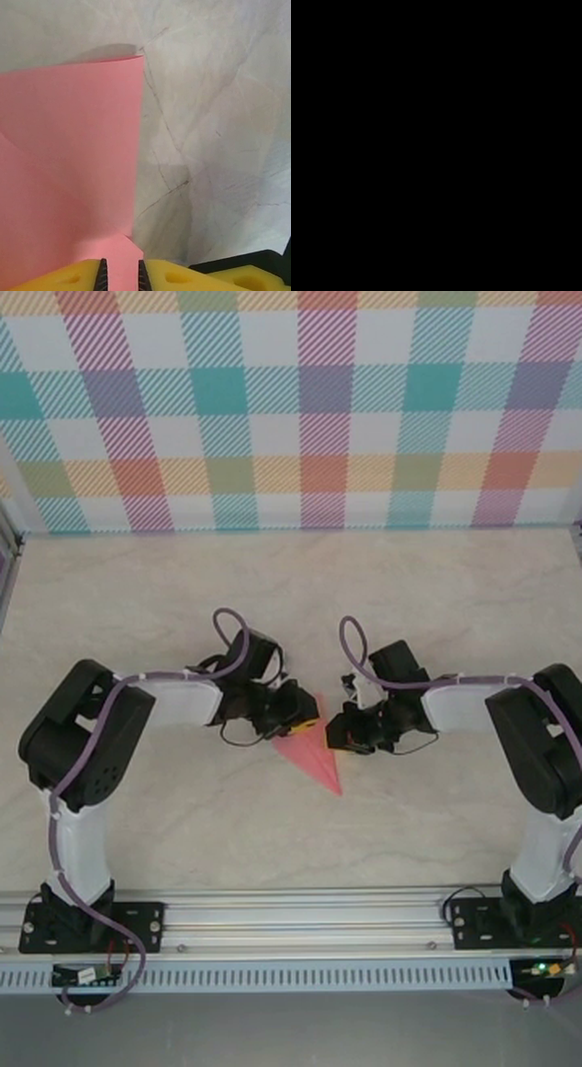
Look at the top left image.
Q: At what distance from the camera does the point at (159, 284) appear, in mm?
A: About 74mm
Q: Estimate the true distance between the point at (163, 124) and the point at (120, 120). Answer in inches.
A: About 0.8in
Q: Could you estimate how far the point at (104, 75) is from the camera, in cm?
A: About 8.5cm
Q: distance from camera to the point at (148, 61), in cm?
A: About 9.6cm
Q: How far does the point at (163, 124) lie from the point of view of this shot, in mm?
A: About 110mm
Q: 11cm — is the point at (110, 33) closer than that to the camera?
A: Yes
